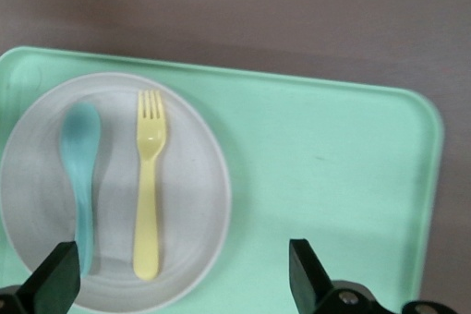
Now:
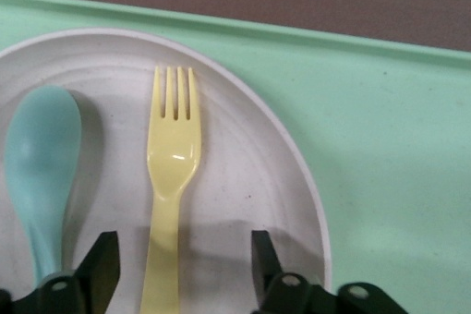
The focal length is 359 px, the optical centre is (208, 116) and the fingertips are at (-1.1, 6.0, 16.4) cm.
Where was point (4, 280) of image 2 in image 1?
[58, 214]
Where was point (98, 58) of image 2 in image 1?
[108, 86]
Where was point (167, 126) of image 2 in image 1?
[147, 122]
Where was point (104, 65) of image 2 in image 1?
[111, 90]
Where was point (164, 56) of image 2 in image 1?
[143, 85]
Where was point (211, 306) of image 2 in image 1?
[175, 223]
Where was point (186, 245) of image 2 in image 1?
[160, 187]
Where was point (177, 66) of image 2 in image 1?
[151, 89]
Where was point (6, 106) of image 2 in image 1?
[58, 114]
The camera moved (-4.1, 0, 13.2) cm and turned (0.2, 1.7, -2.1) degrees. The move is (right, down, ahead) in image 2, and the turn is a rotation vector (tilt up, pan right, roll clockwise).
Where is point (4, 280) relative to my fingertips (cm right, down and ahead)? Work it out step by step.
Match in image 1: (58, 214)
Lens distortion: small
Corrected for the turn = (58, 214) rotated by (-0.2, -1.7, 2.1) degrees = (42, 211)
Shift in y = 211 - 280 = -69 px
Pixels from centre = 211 - 116 = 95 px
Depth = (focal length * move down - pixels from centre * move ahead) / shift = (359 * 0 - 95 * 13.2) / (-69) = (0 - 1254) / (-69) = -1254 / (-69) = 18.2 cm
Right of the camera ≈ -10.5 cm
Down from the camera ≈ 8.4 cm
Offset = (right, down, depth) - fingertips = (-10.5, 8.4, 18.2) - (-1.1, 6.0, 16.4) = (-9.4, 2.4, 1.8) cm
Between the fingers? no
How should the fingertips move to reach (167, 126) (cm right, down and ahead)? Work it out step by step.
Match in image 1: (147, 122)
Lens distortion: small
Corrected for the turn = (147, 122) rotated by (-0.2, -1.7, 2.1) degrees = (136, 121)
Shift in x = 136 - 167 = -31 px
Pixels from centre = 136 - 208 = -72 px
Depth = (focal length * move right - pixels from centre * move ahead) / shift = (359 * (-4.1) - (-72) * 13.2) / (-31) = (-1471.9 - (-950.4)) / (-31) = -521.5 / (-31) = 16.8 cm
Right of the camera = (x - centre x) * depth / focal length = (167 - 208) * 16.8 / 359 = -1.9 cm
Down from the camera = (y - centre y) * depth / focal length = (126 - 116) * 16.8 / 359 = 0.5 cm
Offset = (right, down, depth) - fingertips = (-1.9, 0.5, 16.8) - (-1.1, 6.0, 16.4) = (-0.8, -5.5, 0.4) cm
Between the fingers? no
